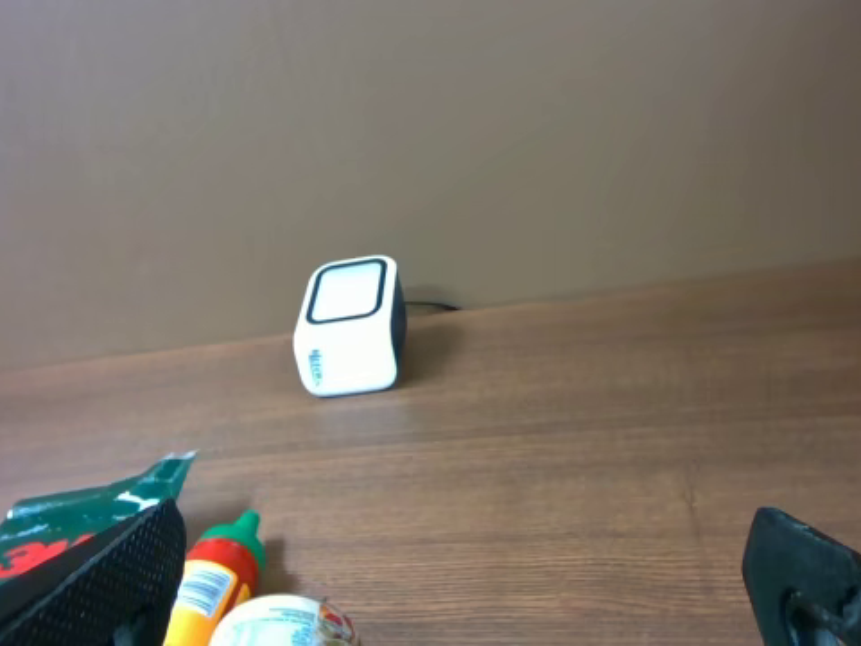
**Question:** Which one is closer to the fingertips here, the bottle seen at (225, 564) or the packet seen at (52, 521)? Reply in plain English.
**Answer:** The bottle is closer.

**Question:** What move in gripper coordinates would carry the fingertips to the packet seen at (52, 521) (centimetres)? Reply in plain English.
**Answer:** The hand-frame displacement from the fingertips to the packet seen at (52, 521) is 26.5 cm left, 19.9 cm down and 20.9 cm forward.

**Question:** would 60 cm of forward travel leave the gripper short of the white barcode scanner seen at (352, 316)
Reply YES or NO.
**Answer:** NO

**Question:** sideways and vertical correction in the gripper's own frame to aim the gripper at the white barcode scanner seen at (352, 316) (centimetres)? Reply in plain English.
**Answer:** Move the gripper 10.2 cm left and 13.9 cm down.

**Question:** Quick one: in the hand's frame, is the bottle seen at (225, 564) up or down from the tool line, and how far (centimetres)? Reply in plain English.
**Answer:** In the gripper's own frame, the vertical correction needed to align with the bottle seen at (225, 564) is 17.2 cm down.

